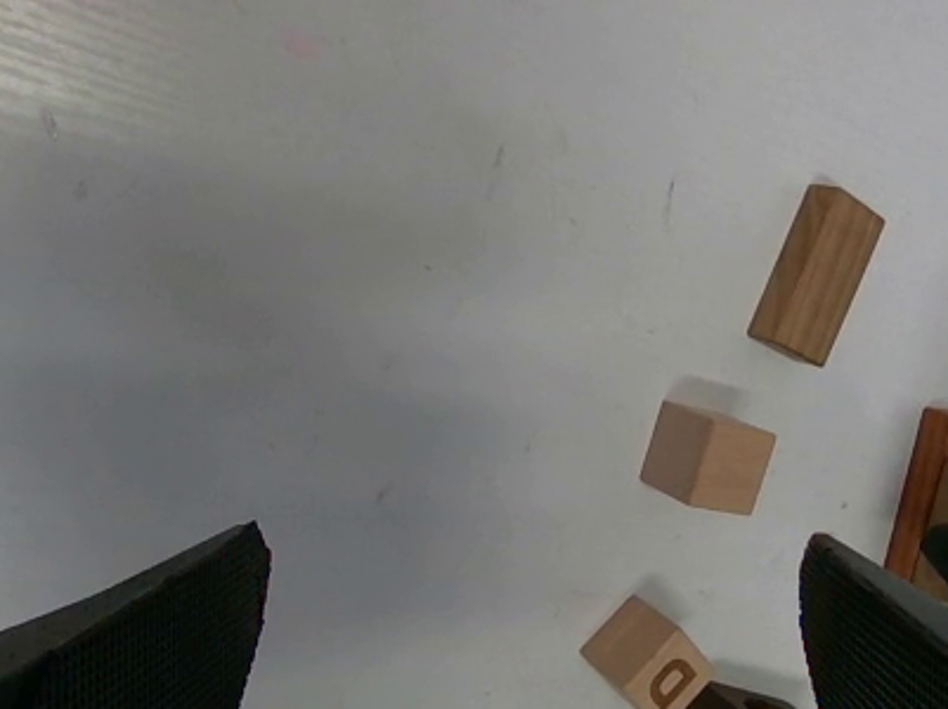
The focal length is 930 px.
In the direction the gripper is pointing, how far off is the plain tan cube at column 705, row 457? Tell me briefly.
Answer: Approximately 10.9 centimetres.
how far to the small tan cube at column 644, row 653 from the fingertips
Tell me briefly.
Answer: Around 18.6 centimetres, I'd say.
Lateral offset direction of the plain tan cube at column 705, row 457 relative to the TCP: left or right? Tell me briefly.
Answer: Right!
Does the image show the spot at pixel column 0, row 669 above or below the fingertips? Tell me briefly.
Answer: In the image, the spot at pixel column 0, row 669 is below the fingertips.
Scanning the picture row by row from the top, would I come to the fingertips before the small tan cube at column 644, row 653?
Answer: Yes.
